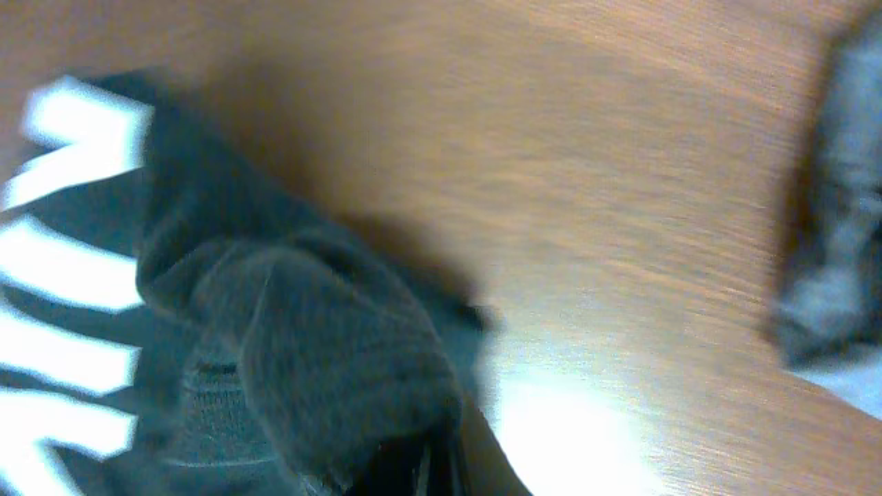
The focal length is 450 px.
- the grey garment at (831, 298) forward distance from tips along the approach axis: 105 mm.
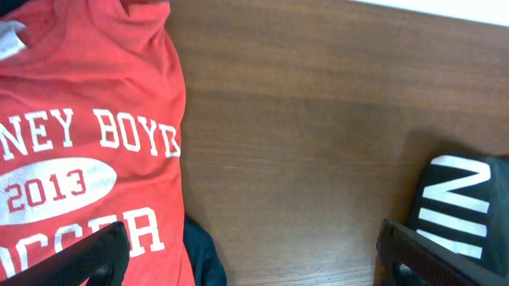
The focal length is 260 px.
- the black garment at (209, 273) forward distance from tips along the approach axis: 139 mm.
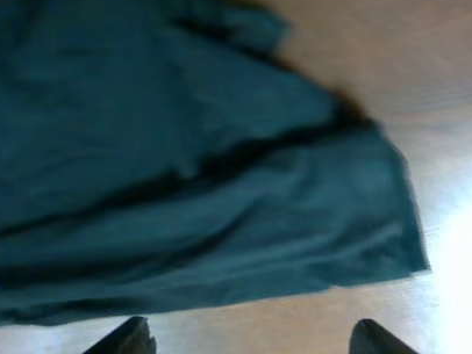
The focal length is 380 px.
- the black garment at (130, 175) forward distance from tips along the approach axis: 217 mm.
